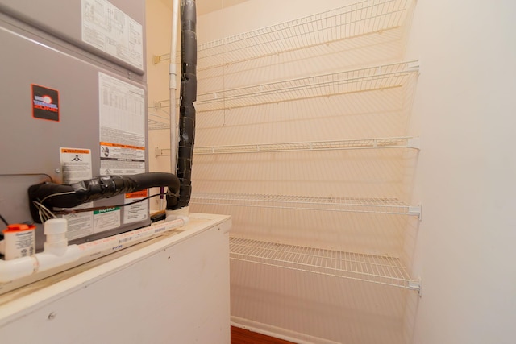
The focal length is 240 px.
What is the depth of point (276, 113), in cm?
145.9
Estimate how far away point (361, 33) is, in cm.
126.4
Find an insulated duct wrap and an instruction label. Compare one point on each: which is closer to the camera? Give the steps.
Insulated duct wrap: pixel (101, 190), depth ≈ 56.2 cm
Instruction label: pixel (121, 126), depth ≈ 68.7 cm
Comparison: 56.2 < 68.7
Closer to the camera: insulated duct wrap
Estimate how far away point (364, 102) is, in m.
1.27
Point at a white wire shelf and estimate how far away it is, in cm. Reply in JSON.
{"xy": [308, 202], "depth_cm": 119.1}
